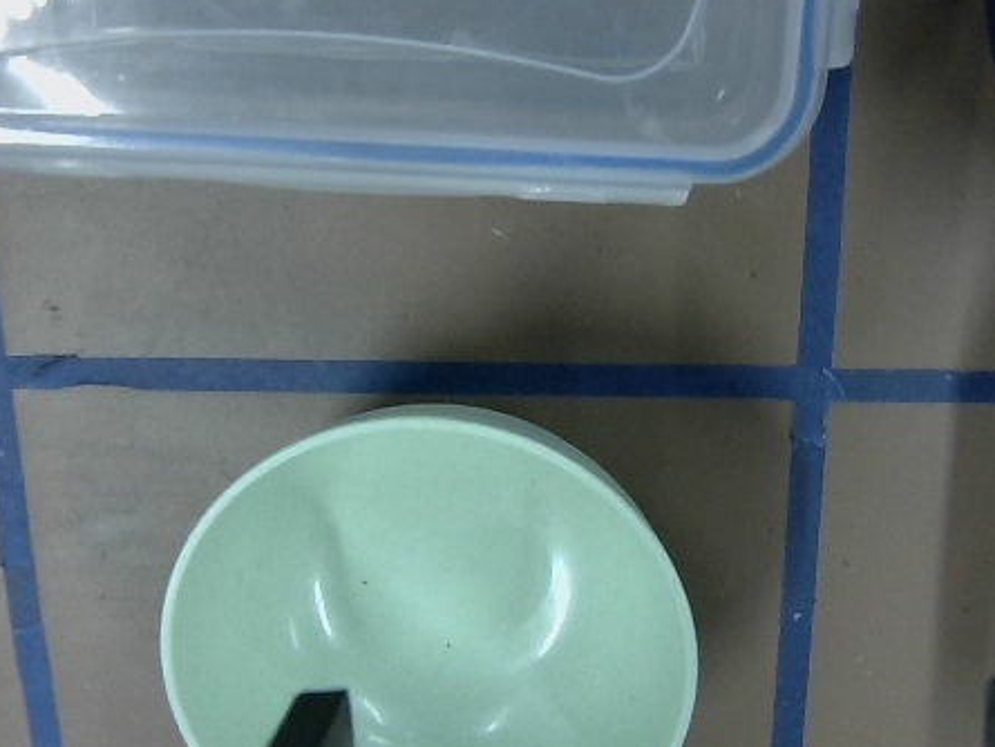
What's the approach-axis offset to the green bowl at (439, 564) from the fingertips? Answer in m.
Approximately 0.150 m.
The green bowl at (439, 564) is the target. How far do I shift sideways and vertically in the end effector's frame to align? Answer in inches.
In the tool frame, pointing the fingers straight at the green bowl at (439, 564) calls for a shift of 2.2 in left and 1.2 in down.
